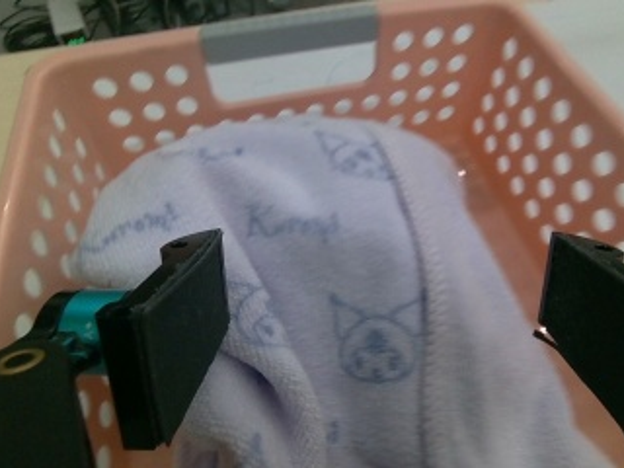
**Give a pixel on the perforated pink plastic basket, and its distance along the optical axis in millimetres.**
(613, 184), 152 mm

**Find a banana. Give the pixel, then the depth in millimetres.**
not found

